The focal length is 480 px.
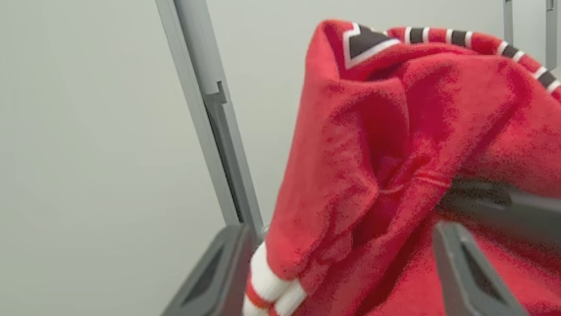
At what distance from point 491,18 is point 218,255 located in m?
1.480

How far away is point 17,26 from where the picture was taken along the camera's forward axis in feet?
1.883

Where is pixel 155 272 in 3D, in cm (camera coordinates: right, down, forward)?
(-17.8, 16.6, 71.7)

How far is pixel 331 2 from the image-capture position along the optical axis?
900 millimetres

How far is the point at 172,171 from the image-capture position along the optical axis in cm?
72.0

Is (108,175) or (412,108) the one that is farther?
(108,175)

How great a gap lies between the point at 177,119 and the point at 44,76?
0.573 ft

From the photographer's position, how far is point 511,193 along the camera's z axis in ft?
0.458

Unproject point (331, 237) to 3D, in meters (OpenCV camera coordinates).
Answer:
(0.015, 0.024, 0.144)

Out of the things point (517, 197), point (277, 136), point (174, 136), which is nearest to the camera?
point (517, 197)

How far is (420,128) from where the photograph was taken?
0.490 ft

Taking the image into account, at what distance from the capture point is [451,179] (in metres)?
0.144

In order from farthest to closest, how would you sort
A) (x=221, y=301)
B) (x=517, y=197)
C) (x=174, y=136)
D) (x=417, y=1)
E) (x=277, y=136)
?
(x=417, y=1) > (x=277, y=136) > (x=174, y=136) > (x=517, y=197) > (x=221, y=301)

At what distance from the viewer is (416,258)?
143 mm

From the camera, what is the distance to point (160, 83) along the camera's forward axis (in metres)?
0.696

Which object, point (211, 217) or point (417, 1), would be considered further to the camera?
point (417, 1)

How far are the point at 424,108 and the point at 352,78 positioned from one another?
2.5cm

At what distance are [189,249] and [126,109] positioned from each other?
0.747 feet

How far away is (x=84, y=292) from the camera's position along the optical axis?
649 millimetres

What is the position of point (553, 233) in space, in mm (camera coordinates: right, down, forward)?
(80, 22, 130)

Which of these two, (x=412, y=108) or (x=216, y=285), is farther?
(x=412, y=108)

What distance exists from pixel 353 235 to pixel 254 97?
0.675 metres

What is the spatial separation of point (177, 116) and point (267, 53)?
0.194 m
